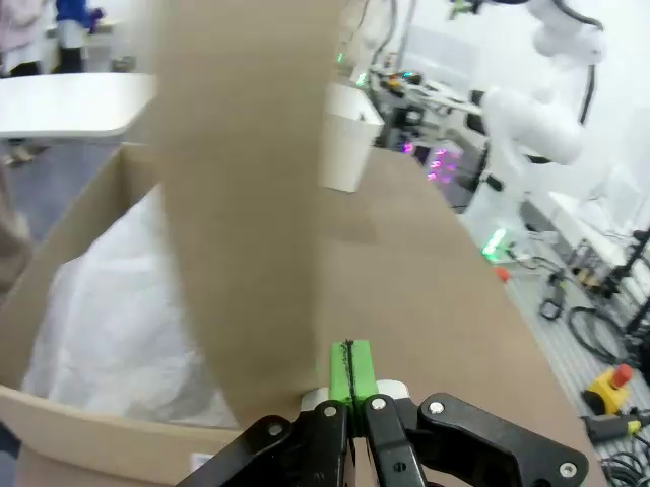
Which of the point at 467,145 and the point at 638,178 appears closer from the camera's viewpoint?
the point at 638,178

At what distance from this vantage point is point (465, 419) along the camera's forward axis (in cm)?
8.8

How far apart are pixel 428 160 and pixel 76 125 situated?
272.5 centimetres

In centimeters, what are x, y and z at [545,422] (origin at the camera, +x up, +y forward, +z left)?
(-18.6, 35.2, -25.0)

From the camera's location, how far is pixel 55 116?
0.74m

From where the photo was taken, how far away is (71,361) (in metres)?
0.20

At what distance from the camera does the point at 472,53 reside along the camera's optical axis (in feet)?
10.08

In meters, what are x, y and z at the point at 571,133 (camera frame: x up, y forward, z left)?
(0.276, 0.626, -0.503)

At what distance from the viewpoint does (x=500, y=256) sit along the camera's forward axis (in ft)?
2.69

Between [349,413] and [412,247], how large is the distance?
1.592ft

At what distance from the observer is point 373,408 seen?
99 millimetres

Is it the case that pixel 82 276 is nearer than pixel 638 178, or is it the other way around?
pixel 82 276

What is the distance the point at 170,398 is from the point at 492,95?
0.81m

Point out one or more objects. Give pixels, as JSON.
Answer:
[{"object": "lid", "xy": [249, 202]}]

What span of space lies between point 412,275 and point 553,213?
0.91m

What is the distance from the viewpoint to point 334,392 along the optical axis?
0.11 meters

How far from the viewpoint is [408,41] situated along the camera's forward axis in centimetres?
308.5

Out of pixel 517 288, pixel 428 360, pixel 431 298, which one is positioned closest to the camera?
pixel 428 360
